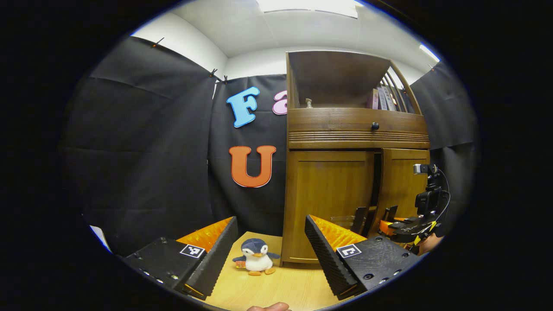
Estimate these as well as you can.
Q1. Depth to the point at (265,217), please.
A: 169.9 cm B: 83.1 cm
A1. B: 83.1 cm

Q2. Depth to the point at (173,224), please.
A: 8.7 cm B: 50.1 cm C: 27.9 cm D: 15.6 cm
A2. B: 50.1 cm

Q3. Depth to the point at (171,129), please.
A: 58.9 cm B: 32.0 cm
A3. A: 58.9 cm

Q4. Depth to the point at (260,144), please.
A: 41.1 cm B: 188.7 cm C: 88.0 cm
A4. C: 88.0 cm

Q5. Depth to the point at (270,124), please.
A: 160.7 cm B: 49.3 cm C: 89.0 cm
A5. C: 89.0 cm

Q6. Depth to the point at (210,233), please.
A: 14.4 cm B: 22.0 cm C: 9.4 cm D: 6.2 cm
A6. C: 9.4 cm

Q7. Tell me how far into the scene the point at (237,99) sits, measured from the camera.
A: 93.1 cm B: 46.4 cm
A7. A: 93.1 cm

